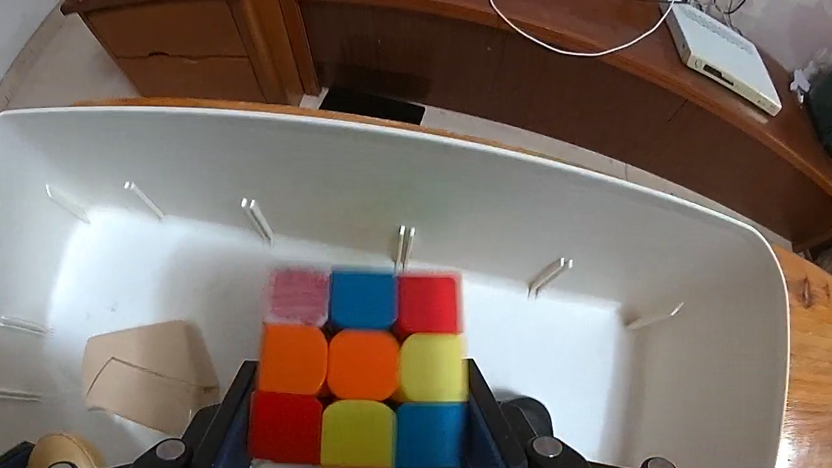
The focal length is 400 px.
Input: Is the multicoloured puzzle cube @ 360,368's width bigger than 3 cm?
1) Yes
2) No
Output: 1
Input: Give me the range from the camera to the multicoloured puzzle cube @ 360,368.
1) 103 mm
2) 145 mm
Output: 1
